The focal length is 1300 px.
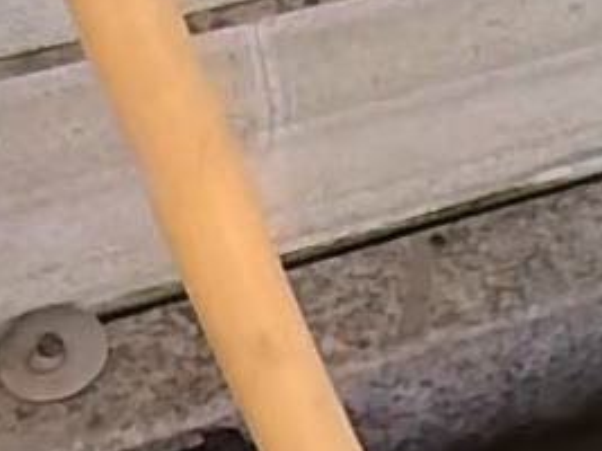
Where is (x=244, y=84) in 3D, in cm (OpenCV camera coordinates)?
(-2.2, -5.4, 49.7)

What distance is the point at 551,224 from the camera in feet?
1.978

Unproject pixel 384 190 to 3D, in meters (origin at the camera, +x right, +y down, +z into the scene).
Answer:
(0.037, -0.015, 0.573)

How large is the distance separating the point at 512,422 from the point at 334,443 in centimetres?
44.4

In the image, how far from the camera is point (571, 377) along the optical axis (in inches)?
28.64

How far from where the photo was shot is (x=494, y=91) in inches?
21.52

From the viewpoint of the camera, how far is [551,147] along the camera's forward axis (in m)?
0.588

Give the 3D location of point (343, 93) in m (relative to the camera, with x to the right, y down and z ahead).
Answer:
(0.017, -0.052, 0.511)

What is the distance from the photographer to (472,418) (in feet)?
2.379

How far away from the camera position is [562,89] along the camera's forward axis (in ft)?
1.834

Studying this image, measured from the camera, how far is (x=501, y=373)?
27.60 inches

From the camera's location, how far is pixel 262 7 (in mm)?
484

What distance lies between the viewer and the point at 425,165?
0.570 meters

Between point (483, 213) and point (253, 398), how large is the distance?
330 mm

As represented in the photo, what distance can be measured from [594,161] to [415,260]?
0.337ft
